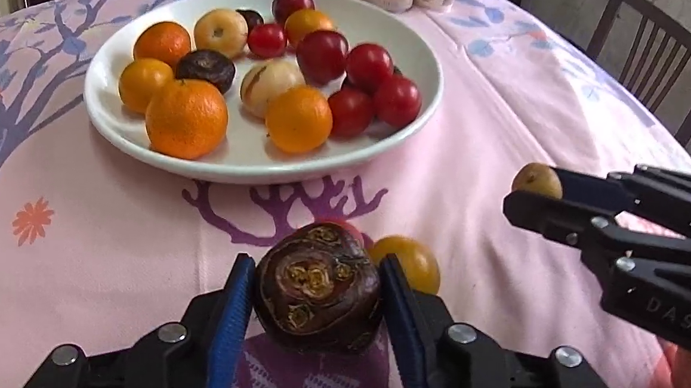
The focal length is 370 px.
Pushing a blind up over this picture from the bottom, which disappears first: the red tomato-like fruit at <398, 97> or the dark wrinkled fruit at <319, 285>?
The dark wrinkled fruit.

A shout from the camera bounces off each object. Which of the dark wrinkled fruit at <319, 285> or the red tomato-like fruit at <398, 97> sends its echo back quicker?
The dark wrinkled fruit.

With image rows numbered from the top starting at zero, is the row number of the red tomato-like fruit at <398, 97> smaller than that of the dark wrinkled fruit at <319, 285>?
Yes.

